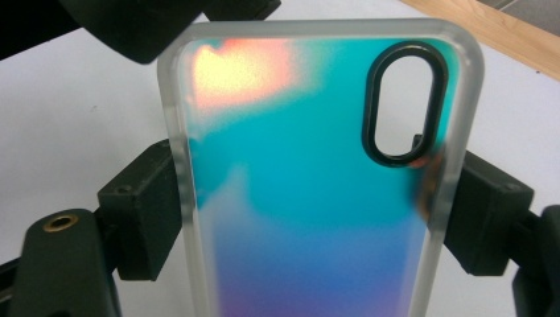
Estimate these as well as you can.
(1) So is the spot at (481, 178) further from the camera than 17 centimeters, would you say? Reply YES or NO.
Solution: NO.
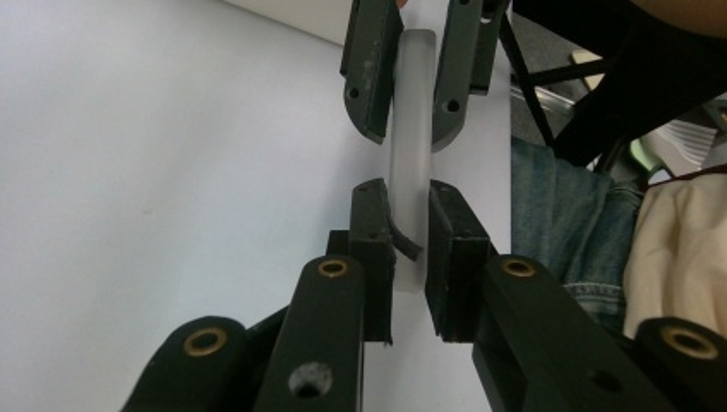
(2) So is the spot at (362, 225) further from the camera than 10 centimeters, would you say? Reply YES or NO.
Solution: NO.
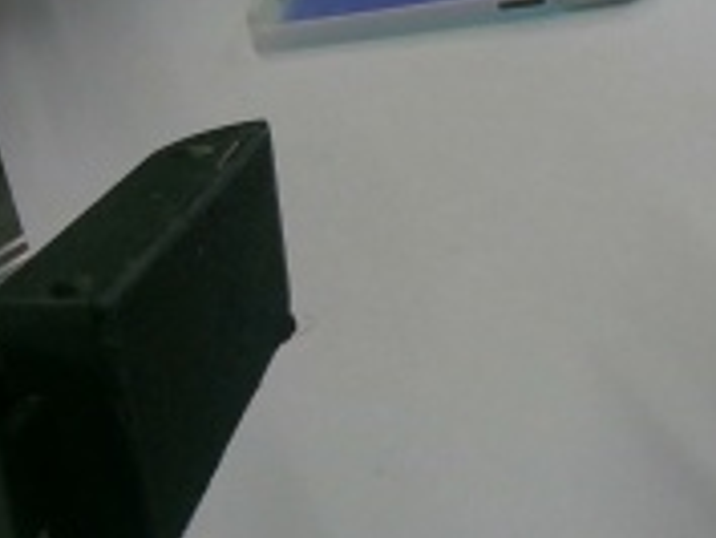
(3) So is the spot at (556, 301) further from the camera than 10 centimeters, would you say? Reply YES or NO.
Solution: YES.
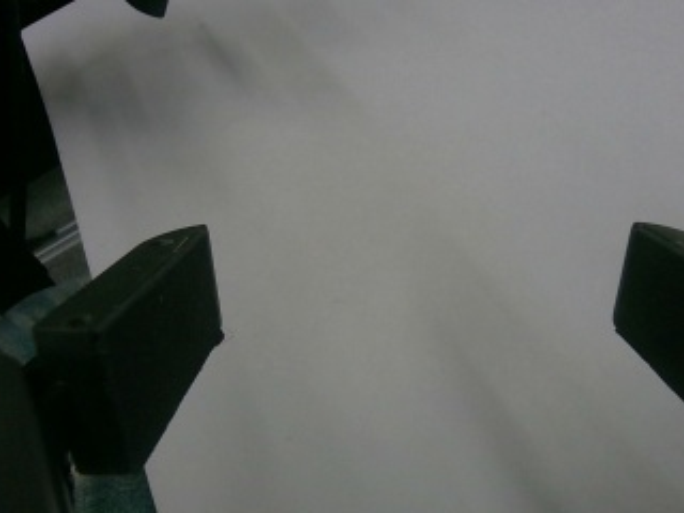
(4) So is the spot at (501, 486) further from the camera than 9 centimeters, would you say? Reply YES or NO.
Solution: YES.
